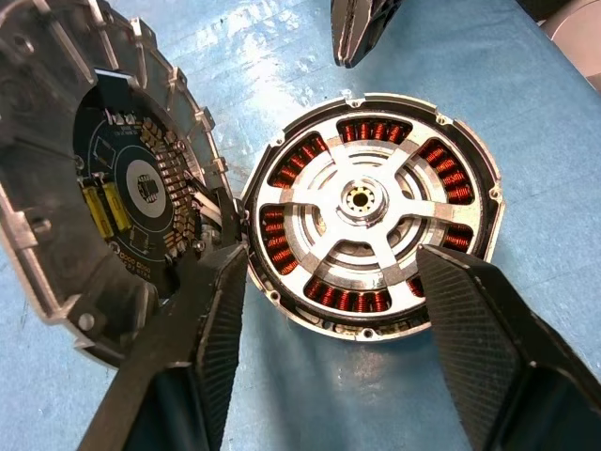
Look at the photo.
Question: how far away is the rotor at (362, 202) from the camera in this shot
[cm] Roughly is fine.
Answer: 13 centimetres

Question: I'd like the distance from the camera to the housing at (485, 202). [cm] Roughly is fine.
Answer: 12 centimetres

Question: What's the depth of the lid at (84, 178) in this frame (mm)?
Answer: 80 millimetres

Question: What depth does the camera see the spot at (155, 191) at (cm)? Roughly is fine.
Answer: 10 centimetres

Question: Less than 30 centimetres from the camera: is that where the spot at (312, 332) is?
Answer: Yes

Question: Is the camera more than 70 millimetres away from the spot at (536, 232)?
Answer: Yes

